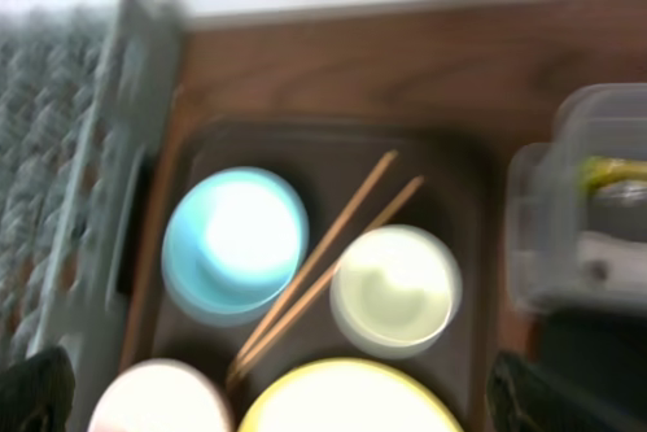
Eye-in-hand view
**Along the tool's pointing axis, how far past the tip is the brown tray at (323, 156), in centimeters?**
around 32.3 centimeters

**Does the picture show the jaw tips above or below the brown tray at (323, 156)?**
below

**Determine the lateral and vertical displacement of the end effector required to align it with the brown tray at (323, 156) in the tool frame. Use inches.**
1.7 inches to the right / 1.2 inches down

